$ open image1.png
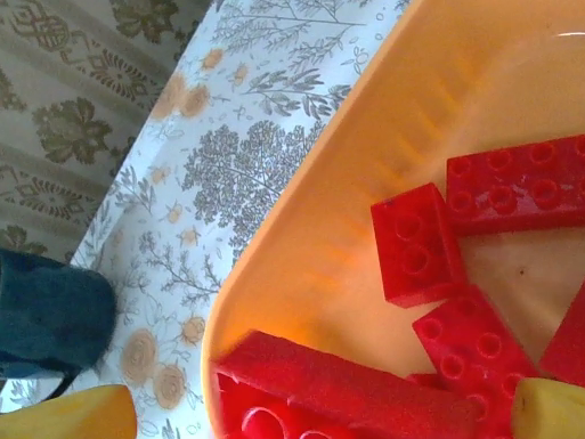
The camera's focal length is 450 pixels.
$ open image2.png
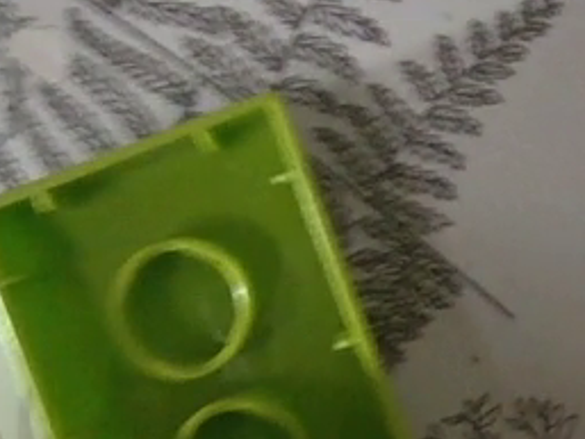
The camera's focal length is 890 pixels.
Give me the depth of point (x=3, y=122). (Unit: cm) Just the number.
9.7
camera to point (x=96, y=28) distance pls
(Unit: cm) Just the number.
9.6
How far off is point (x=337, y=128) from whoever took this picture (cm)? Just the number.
9.4
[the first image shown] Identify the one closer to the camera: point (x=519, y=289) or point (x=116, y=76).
point (x=519, y=289)
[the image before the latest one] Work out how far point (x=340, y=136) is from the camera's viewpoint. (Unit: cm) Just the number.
18.7
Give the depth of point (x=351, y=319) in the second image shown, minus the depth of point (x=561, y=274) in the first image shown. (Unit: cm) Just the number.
-8.6
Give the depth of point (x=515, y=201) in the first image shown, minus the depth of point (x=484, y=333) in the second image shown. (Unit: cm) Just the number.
7.8
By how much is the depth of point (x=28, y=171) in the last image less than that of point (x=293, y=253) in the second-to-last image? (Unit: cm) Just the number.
10.5
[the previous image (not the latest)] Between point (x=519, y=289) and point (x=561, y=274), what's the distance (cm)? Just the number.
1.7
